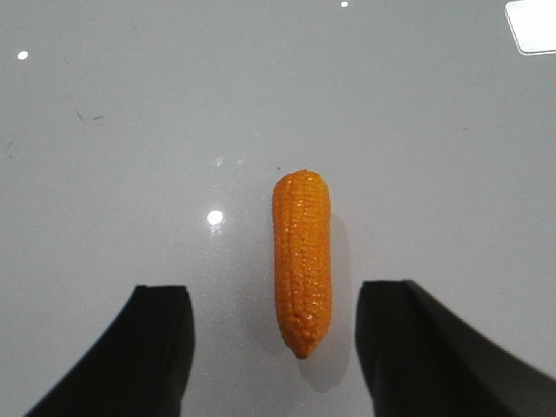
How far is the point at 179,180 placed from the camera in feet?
1.39

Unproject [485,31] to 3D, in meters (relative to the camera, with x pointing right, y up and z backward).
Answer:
(0.202, 0.173, -0.464)

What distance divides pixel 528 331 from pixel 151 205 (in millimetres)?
302

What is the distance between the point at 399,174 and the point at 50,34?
0.44 meters

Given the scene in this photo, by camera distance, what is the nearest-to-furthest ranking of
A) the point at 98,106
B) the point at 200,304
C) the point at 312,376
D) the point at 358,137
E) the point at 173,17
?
the point at 312,376 < the point at 200,304 < the point at 358,137 < the point at 98,106 < the point at 173,17

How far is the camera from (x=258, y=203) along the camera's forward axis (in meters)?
0.40

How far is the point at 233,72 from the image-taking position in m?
0.48

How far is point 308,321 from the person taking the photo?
12.19 inches

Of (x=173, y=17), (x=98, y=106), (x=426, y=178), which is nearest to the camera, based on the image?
(x=426, y=178)

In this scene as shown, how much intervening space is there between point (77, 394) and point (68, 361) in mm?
306

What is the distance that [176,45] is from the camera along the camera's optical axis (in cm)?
51.5

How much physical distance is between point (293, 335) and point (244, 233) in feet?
0.35

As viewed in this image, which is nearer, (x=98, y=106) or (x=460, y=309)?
(x=460, y=309)

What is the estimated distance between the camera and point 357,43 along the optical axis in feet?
1.57

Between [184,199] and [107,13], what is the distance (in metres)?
0.30

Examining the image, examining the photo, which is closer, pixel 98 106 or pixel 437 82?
pixel 437 82

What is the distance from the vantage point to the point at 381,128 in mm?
422

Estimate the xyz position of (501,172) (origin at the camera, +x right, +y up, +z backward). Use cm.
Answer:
(17.9, 2.9, -38.6)

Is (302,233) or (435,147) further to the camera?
(435,147)

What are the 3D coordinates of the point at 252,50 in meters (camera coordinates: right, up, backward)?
(-0.027, 0.168, -0.495)

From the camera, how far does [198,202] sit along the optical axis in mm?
408

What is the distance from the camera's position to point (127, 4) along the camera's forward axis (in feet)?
1.85

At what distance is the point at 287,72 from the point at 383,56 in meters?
0.10
